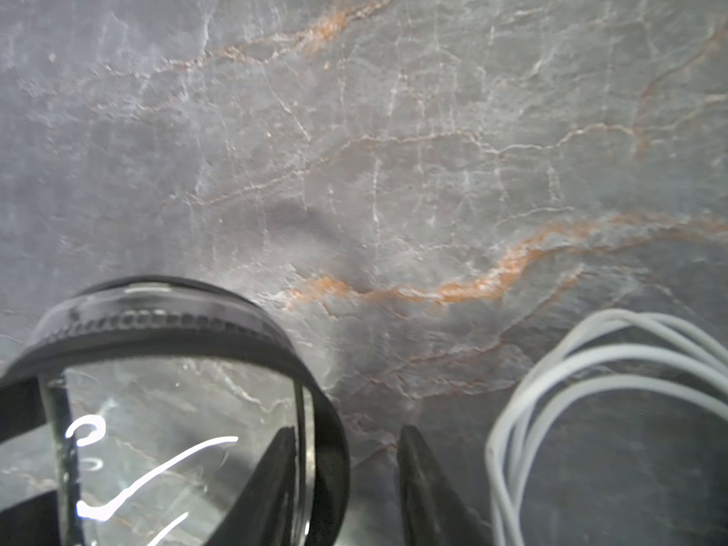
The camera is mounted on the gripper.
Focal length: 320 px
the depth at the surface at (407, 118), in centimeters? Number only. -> 11.7
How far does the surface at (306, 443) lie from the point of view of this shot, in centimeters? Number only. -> 10.8
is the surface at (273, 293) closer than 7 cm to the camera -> no
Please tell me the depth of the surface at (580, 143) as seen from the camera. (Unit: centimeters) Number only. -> 10.3
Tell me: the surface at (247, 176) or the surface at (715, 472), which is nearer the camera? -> surface at (715, 472)
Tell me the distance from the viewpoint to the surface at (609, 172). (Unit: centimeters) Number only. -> 10.1
